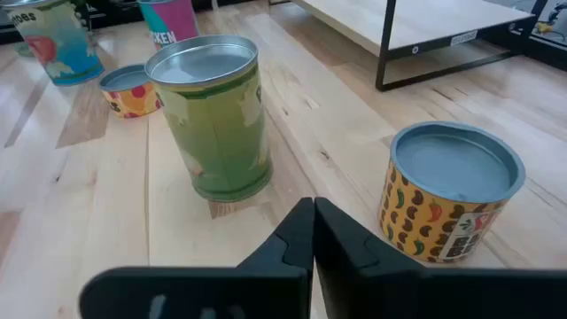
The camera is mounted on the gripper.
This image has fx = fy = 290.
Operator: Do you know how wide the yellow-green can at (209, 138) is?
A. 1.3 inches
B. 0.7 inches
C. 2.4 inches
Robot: C
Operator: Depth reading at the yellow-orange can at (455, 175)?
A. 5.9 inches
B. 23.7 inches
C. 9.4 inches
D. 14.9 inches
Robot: A
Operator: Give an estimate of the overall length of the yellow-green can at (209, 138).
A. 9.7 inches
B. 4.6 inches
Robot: B
